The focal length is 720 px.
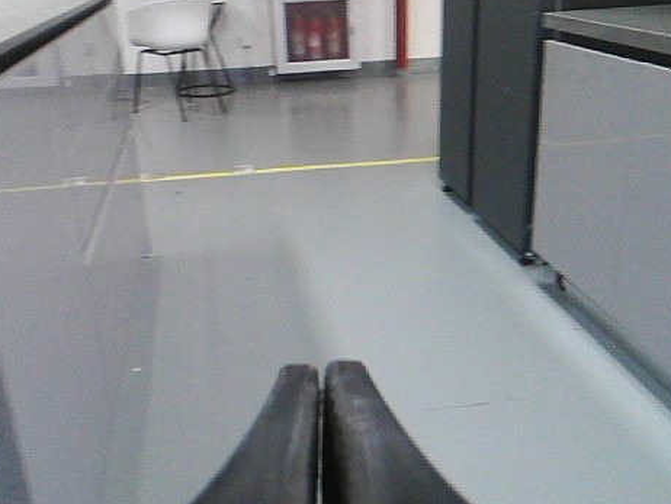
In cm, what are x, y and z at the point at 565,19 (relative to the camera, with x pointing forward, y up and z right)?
(194.7, 63.1, 62.3)

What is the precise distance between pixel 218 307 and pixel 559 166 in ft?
3.593

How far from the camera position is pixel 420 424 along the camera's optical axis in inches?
64.90

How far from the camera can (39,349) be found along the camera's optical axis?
0.955 m

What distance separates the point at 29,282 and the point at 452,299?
149.5cm

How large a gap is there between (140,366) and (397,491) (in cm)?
191.5

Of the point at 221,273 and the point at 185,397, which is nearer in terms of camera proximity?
the point at 185,397

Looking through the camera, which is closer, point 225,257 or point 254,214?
point 225,257

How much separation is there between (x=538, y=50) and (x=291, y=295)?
106.3cm

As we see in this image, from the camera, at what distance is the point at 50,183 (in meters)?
1.100

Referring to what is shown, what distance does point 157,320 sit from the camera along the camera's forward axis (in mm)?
2138

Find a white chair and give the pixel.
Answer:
[172,31]

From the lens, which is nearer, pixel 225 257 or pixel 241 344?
pixel 241 344

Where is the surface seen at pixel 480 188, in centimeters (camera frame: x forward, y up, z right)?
(274.5, 24.6, 55.2)

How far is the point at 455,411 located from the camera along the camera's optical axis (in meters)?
1.694

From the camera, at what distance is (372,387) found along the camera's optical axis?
107 mm

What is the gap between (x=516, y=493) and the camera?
1.442 metres

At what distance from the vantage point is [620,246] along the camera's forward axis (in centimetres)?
180.9
